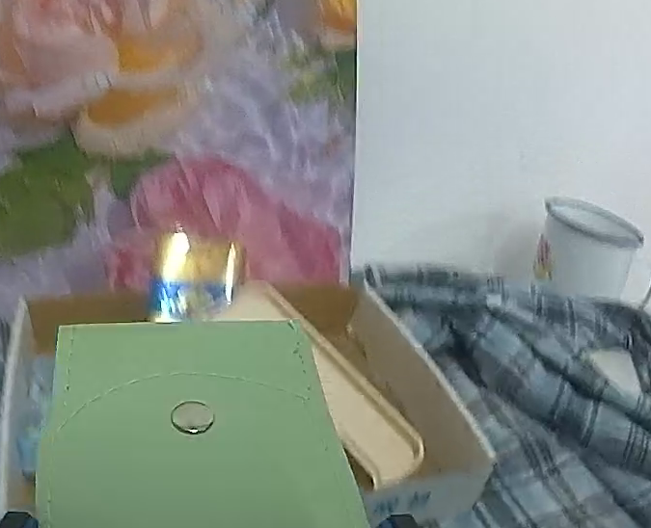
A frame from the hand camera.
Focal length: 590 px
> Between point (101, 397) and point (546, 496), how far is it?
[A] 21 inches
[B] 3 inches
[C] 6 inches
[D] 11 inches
D
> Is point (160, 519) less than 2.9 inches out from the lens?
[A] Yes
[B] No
B
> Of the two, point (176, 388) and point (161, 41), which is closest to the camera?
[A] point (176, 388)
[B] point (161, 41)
A
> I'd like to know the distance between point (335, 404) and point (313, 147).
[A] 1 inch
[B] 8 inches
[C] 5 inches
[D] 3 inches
B
